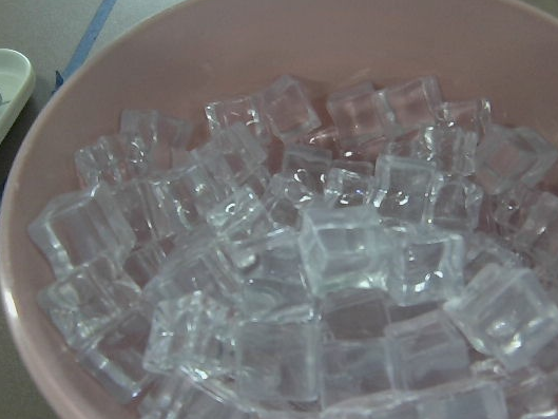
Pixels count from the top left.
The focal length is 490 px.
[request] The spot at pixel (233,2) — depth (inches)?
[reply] 8.1
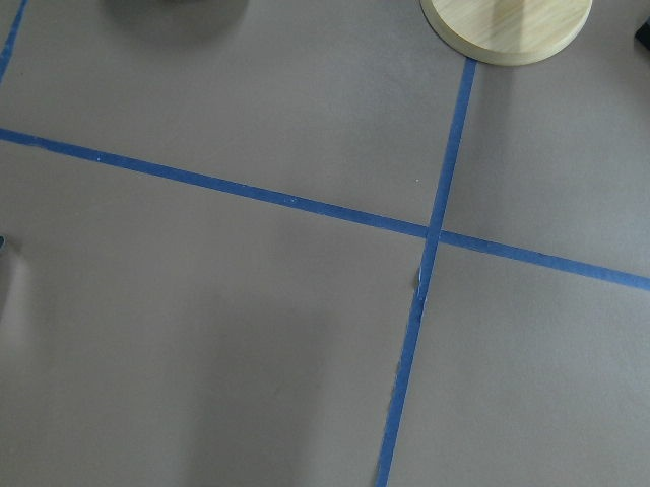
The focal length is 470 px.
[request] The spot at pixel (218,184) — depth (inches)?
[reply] 15.5
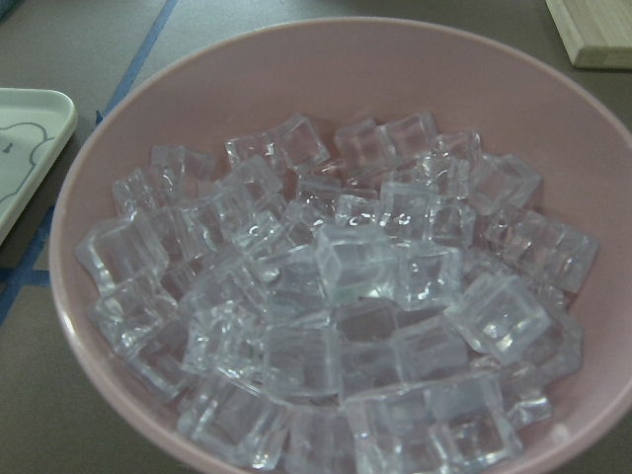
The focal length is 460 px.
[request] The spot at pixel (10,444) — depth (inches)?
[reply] 8.0
